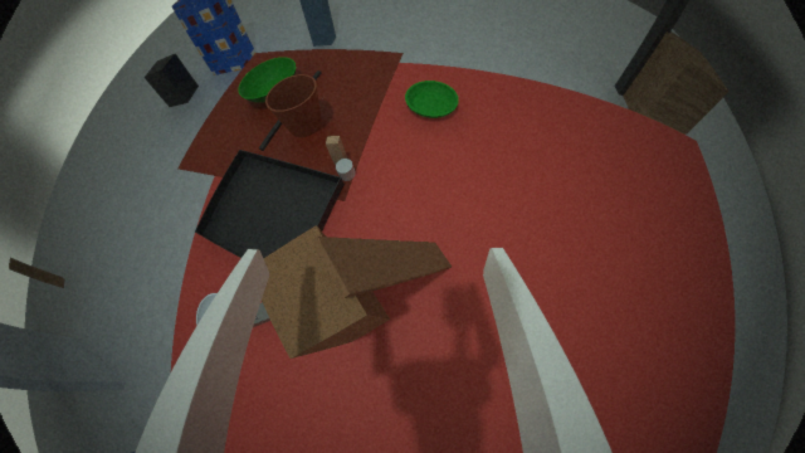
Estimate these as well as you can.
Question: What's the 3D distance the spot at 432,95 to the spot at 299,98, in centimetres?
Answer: 24.0

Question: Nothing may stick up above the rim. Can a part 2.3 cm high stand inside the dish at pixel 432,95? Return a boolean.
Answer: False

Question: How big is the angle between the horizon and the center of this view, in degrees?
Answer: 70

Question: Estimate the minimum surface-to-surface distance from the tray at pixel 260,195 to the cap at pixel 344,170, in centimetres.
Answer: 0.6

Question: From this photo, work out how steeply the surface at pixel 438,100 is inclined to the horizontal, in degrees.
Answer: 1

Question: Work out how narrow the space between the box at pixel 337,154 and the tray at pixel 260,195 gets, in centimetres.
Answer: 2.8

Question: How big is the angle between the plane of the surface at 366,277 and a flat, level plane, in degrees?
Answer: 63

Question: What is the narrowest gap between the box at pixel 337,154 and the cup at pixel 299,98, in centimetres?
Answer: 6.4

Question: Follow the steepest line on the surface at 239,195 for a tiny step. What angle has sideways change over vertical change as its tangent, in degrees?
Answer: 90

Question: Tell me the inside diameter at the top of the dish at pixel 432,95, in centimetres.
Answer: 8.5

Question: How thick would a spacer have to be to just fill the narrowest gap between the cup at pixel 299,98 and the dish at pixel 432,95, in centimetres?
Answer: 14.8

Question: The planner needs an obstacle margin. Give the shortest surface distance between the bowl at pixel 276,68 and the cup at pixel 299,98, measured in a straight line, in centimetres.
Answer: 4.9

